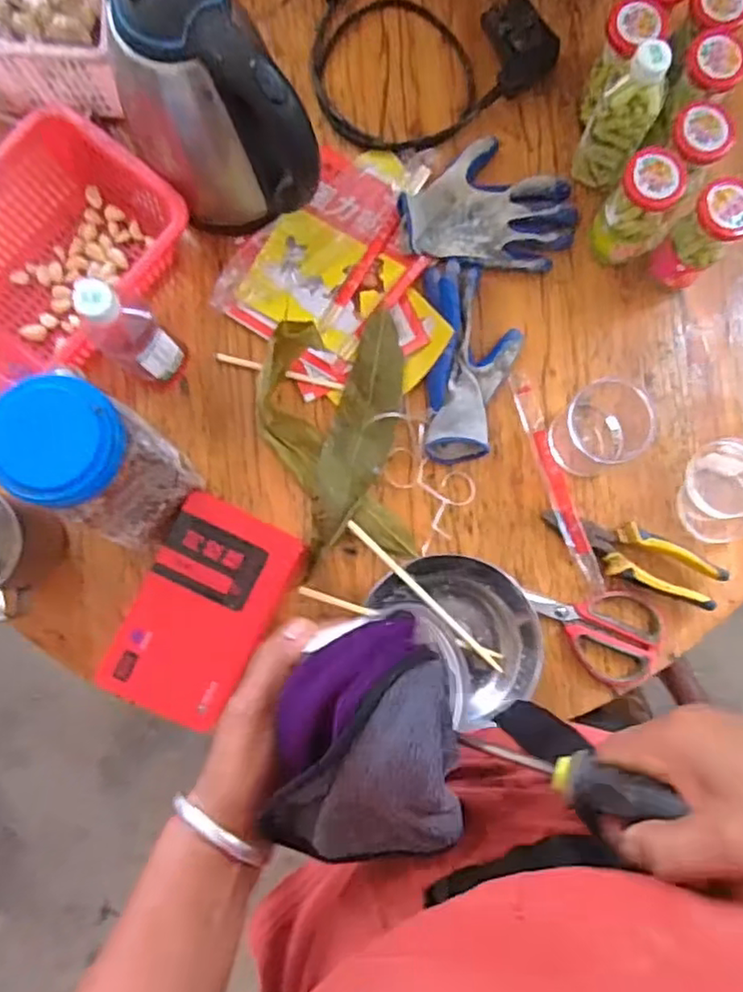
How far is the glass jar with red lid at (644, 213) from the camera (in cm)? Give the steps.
Edge pixels: (672, 153), (604, 263)
True span across the view ≈ 13.5 cm
Apparent span = √((672 - 604)² + (263 - 153)²) = 129 px
Focal length ≈ 640 px
Depth = focal length · true span / apparent span = 640 · 13.5 / 129 = 67.0 cm
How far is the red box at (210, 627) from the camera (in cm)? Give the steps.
Edge pixels: (250, 514), (148, 712)
True span across the view ≈ 22.2 cm
Apparent span = √((250 - 148)² + (712 - 514)²) = 223 px
Depth = focal length · true span / apparent span = 640 · 22.2 / 223 = 63.7 cm
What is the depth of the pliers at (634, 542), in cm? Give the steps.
Edge pixels: (542, 517), (727, 581)
True span across the view ≈ 21.0 cm
Apparent span = √((727 - 542)² + (581 - 517)²) = 196 px
Depth = focal length · true span / apparent span = 640 · 21.0 / 196 = 68.6 cm
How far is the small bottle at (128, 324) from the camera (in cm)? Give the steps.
Edge pixels: (72, 291), (181, 369)
True span across the view ≈ 12.8 cm
Apparent span = √((181 - 72)² + (369 - 291)²) = 134 px
Depth = focal length · true span / apparent span = 640 · 12.8 / 134 = 61.1 cm
